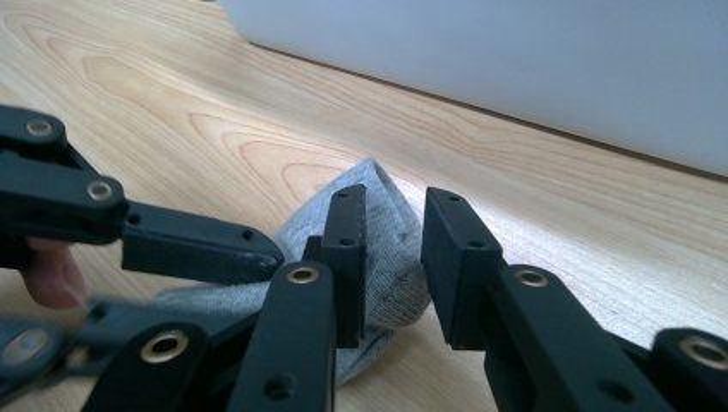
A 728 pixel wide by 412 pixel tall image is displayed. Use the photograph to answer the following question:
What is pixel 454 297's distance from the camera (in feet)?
0.24

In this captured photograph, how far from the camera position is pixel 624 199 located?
0.443 ft

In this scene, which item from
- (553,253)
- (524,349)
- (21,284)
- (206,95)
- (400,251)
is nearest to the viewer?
(524,349)

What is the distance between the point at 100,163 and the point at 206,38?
0.353ft

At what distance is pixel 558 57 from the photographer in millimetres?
125

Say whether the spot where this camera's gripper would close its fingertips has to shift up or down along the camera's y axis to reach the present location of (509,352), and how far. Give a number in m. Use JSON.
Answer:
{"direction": "down", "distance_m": 0.018}

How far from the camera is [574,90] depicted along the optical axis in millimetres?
131

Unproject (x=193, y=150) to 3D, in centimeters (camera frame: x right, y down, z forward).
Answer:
(-8.7, -2.8, 19.0)

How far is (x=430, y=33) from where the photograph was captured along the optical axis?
147mm

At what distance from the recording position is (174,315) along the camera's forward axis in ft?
0.25

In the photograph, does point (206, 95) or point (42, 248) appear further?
point (206, 95)

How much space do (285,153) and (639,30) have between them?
0.14 m

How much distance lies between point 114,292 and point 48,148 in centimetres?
7.6

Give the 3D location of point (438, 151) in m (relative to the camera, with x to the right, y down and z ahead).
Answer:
(0.033, -0.023, 0.162)

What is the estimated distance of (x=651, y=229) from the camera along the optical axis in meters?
0.13

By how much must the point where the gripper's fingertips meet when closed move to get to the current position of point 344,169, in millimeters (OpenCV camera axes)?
(-17, -23, 53)

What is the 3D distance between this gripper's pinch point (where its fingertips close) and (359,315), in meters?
0.04

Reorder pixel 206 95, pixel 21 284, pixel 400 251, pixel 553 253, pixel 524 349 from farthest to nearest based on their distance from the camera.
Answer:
pixel 206 95 > pixel 21 284 > pixel 553 253 > pixel 400 251 > pixel 524 349

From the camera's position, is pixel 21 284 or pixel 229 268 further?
pixel 21 284

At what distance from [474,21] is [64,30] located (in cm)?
32.6

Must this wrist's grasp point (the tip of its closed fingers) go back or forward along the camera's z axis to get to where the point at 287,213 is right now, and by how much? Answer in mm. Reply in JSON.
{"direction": "forward", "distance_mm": 46}

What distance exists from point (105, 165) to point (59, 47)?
15.7 cm

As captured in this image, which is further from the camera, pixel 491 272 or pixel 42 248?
pixel 42 248

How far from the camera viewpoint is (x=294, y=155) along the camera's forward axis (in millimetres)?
176

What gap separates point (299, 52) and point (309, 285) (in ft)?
0.58

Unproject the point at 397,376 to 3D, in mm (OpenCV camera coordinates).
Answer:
(11, 54, 117)

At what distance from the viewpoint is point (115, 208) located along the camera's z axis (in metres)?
0.10
